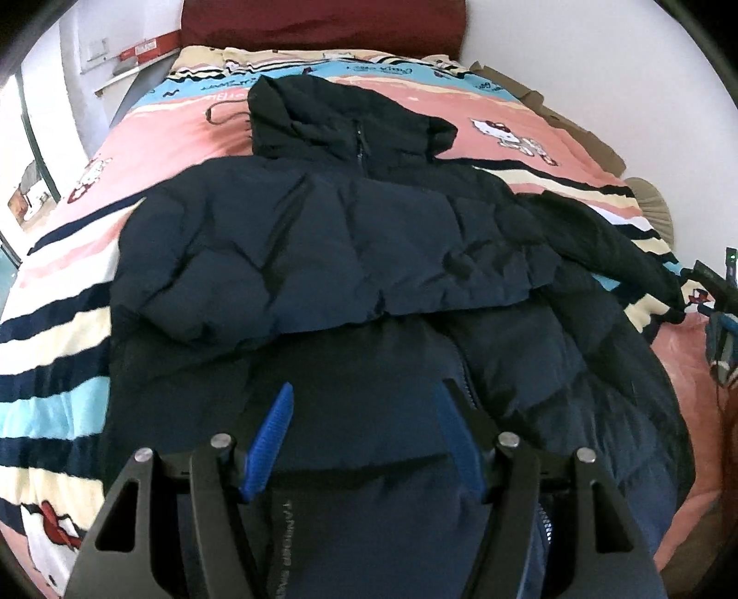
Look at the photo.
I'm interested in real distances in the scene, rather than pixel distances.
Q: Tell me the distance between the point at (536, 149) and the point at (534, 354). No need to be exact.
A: The straight-line distance between the point at (536, 149) and the point at (534, 354) is 694 millimetres.
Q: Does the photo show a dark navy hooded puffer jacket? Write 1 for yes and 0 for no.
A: 1
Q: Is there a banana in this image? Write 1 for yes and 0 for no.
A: 0
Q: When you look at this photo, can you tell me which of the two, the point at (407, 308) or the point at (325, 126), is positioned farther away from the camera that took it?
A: Between the point at (407, 308) and the point at (325, 126), the one lying at greater depth is the point at (325, 126).
